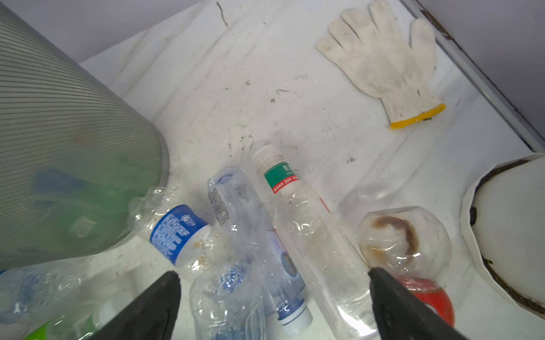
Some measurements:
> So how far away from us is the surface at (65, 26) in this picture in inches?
14.6
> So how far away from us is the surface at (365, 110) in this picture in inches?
11.3
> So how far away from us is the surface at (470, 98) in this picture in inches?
10.5
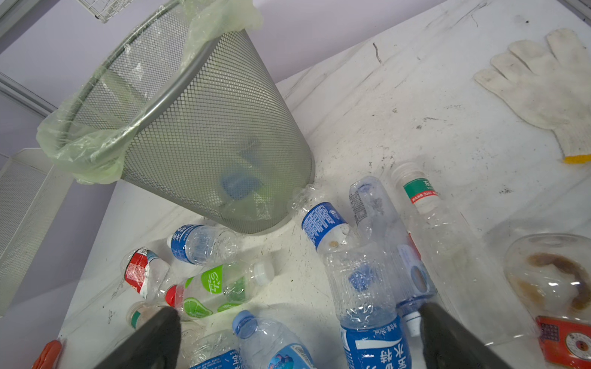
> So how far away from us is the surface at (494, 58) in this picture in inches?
15.6
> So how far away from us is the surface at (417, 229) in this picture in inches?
12.9
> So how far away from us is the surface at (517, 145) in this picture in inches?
13.1
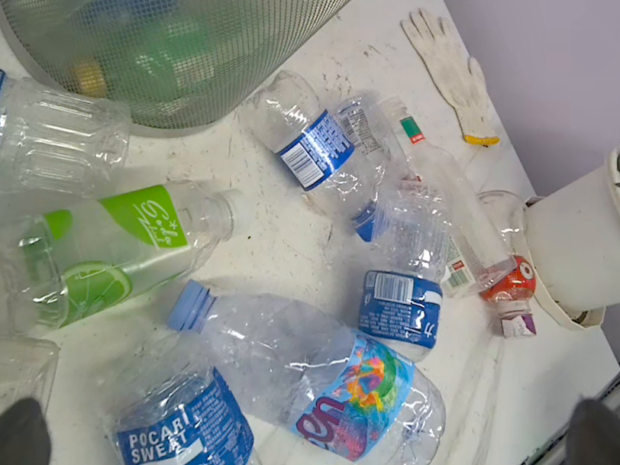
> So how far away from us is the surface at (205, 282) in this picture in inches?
15.2
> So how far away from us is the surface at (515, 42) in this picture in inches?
31.4
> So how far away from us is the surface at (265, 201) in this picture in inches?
17.4
